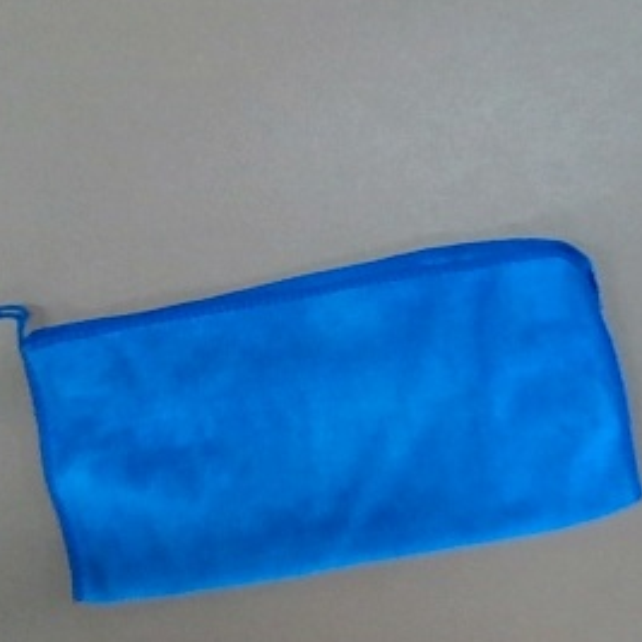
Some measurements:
Longest visible extent of the bright blue towel (inches)? No need to be exact. Answer in JSON.

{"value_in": 12}

